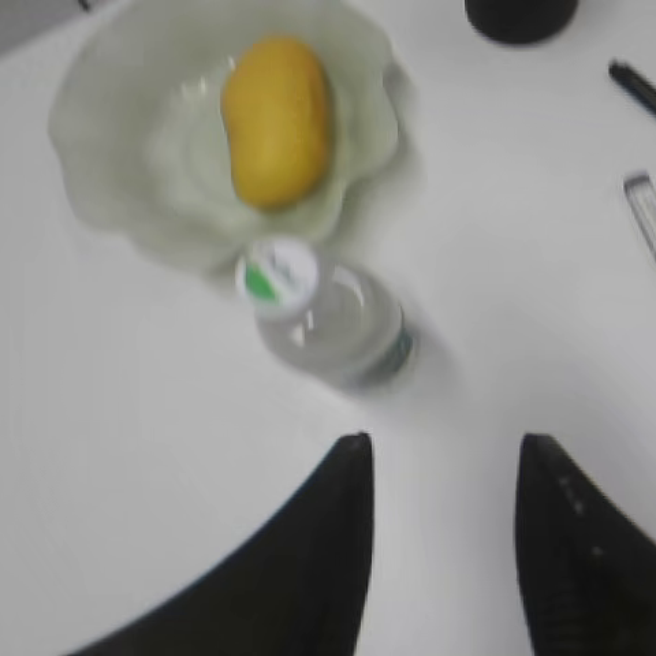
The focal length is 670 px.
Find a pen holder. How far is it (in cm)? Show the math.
Pixel: (507, 21)
Opposite edges: (470, 22), (567, 22)
Size in the image = 567 - 470 = 97 px
Physical size ≈ 6.4 cm
Distance = focal length · physical size / size in the image = 670 · 6.4 / 97 = 44.2 cm
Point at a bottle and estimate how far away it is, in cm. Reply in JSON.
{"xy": [328, 320], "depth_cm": 26.7}
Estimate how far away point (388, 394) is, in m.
0.39
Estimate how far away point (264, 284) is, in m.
0.24
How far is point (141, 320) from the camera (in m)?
0.42
